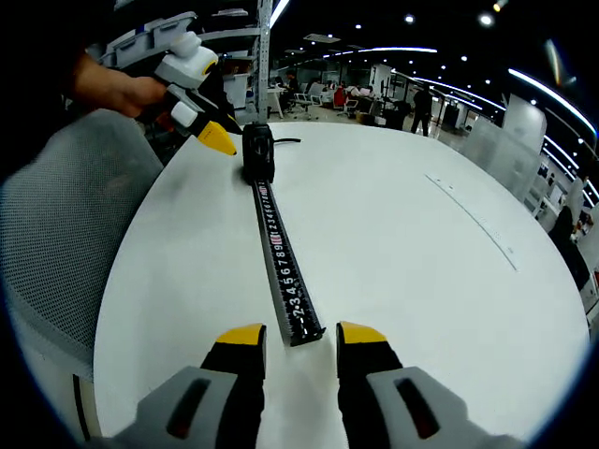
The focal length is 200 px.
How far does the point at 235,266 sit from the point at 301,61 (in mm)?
6511

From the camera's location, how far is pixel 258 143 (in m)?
0.258

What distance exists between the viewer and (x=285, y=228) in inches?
8.91

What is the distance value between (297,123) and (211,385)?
0.711m

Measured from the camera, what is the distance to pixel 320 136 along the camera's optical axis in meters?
0.513

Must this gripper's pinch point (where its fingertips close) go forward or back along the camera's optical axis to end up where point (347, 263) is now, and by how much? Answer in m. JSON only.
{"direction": "forward", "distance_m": 0.070}

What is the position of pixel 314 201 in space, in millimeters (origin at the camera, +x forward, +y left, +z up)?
(269, -16, 41)

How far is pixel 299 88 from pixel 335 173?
17.520 feet

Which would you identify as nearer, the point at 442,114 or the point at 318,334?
the point at 318,334

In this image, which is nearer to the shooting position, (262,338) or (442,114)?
(262,338)

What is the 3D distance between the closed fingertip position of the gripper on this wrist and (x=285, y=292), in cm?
3.3

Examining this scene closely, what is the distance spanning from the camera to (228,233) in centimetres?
21.5

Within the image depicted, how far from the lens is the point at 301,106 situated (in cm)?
439.5

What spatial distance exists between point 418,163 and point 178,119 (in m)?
0.533

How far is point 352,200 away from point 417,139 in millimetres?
673

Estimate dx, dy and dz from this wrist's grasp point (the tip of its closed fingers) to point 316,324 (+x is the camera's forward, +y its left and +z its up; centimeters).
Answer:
(0.5, -0.5, -0.4)

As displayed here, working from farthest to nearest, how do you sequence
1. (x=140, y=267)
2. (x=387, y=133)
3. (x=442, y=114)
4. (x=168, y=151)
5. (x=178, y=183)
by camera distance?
(x=442, y=114) → (x=168, y=151) → (x=387, y=133) → (x=178, y=183) → (x=140, y=267)

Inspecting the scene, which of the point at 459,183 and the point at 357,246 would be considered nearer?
the point at 357,246

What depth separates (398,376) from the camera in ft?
0.170

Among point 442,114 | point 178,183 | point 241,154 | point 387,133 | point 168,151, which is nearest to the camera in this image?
point 178,183

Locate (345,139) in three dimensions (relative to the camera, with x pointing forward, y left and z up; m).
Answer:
(0.506, -0.119, 0.258)

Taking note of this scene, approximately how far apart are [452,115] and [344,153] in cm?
644.8

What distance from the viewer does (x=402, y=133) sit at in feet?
2.337

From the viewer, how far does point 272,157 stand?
275mm

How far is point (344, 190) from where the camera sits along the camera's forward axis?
29.8 cm

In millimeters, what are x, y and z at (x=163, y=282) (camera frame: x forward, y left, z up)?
(159, 141, -51)

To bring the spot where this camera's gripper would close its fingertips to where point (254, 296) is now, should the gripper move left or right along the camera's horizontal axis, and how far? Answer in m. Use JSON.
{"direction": "left", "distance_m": 0.047}
